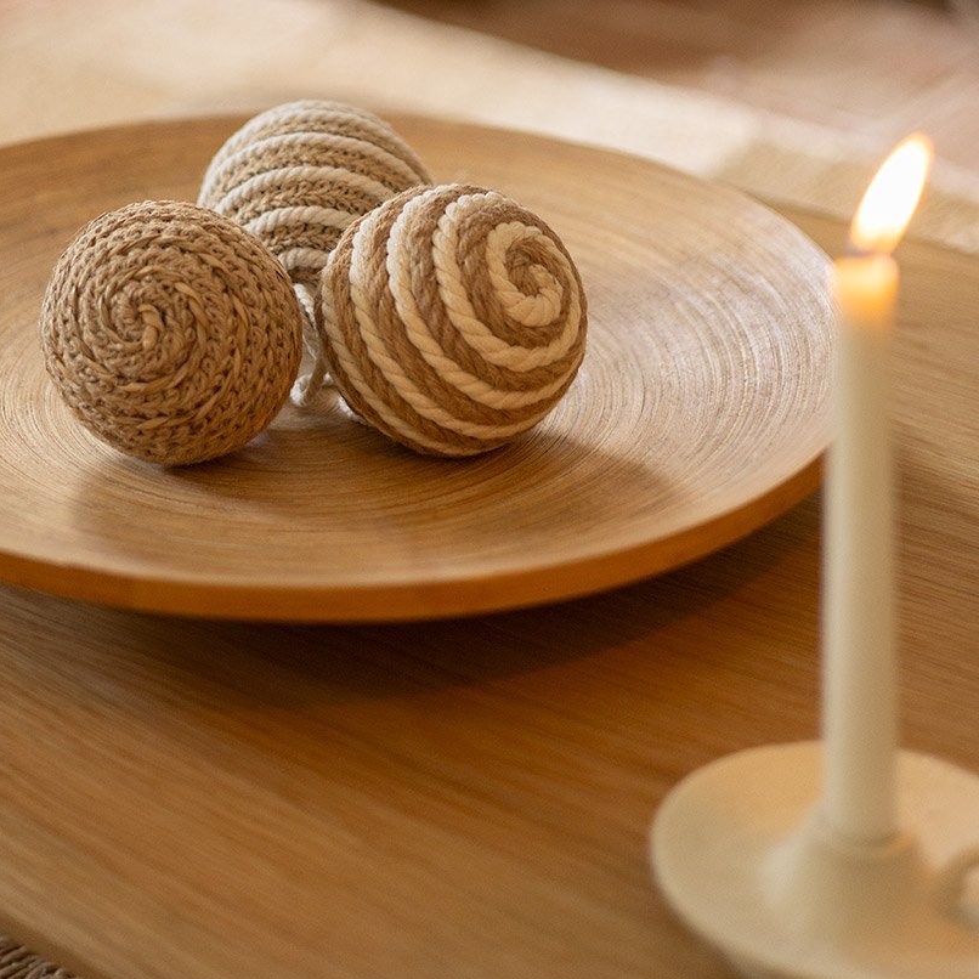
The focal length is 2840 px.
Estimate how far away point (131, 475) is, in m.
0.916
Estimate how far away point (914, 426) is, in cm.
97.2
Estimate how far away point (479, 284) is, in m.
0.903
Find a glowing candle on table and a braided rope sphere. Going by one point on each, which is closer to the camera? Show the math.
Glowing candle on table: pixel (866, 516), depth ≈ 75.8 cm
Braided rope sphere: pixel (451, 318), depth ≈ 90.0 cm
Compare the depths: 75.8 < 90.0
Closer to the camera: glowing candle on table
